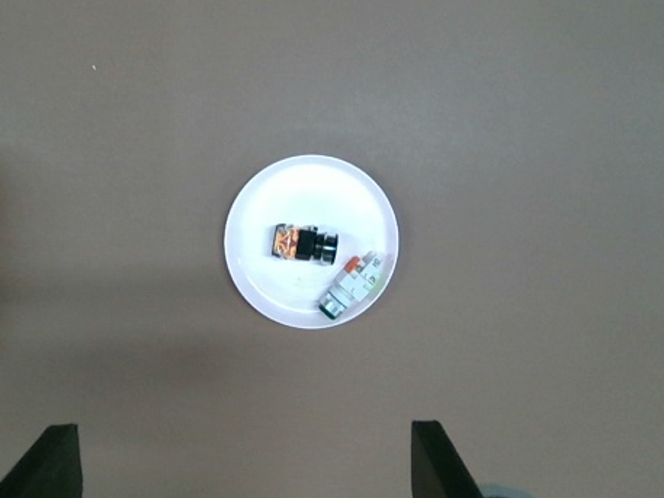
The distance from the camera to the spot at (x=73, y=93) is fifty-seven centimetres.
The distance from the camera to the spot at (x=98, y=42) is fifty-seven centimetres.
The distance from the camera to the spot at (x=413, y=129) is sixty-one centimetres.
The distance from the camera to the spot at (x=202, y=276) is sixty-one centimetres.
The distance from the camera to the spot at (x=379, y=408) is sixty-four centimetres.
